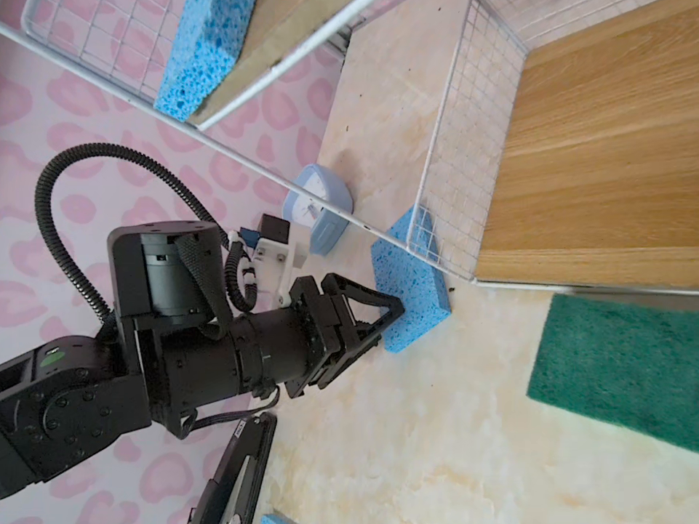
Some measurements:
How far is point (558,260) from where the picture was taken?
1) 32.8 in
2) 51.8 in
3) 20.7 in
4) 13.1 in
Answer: 4
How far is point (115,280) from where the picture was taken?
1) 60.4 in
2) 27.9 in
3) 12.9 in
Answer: 3
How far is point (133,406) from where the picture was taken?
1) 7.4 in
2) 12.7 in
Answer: 2
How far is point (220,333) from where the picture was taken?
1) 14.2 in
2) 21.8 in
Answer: 1
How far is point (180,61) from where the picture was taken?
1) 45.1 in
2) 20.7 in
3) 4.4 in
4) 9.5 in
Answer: 4
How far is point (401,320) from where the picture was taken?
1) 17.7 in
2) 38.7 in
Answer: 1
